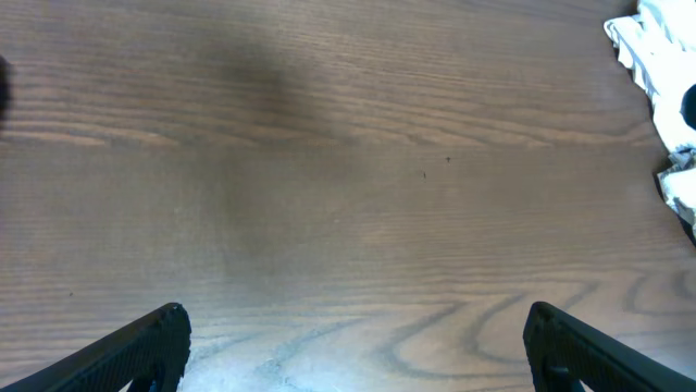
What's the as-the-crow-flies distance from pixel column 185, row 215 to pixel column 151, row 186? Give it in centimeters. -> 4.0 centimeters.
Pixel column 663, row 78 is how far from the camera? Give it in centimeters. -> 49.8 centimeters.
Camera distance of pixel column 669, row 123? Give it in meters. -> 0.513 meters.
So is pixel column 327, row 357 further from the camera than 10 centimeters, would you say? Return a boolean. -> True
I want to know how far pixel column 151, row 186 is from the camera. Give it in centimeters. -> 32.2 centimeters.
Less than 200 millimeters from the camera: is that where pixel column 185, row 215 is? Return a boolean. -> False
